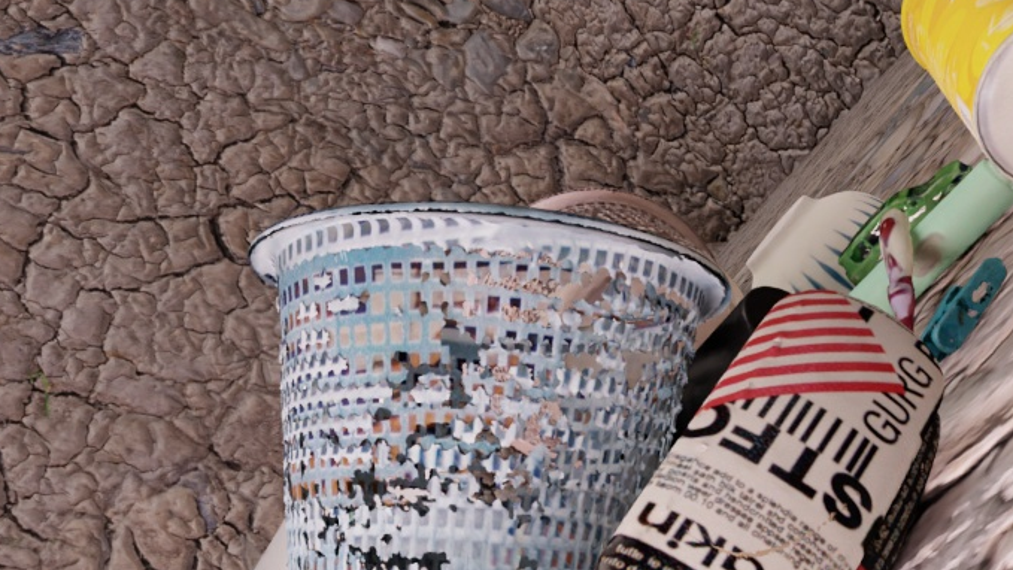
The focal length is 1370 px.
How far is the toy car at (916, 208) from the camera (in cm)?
76.9
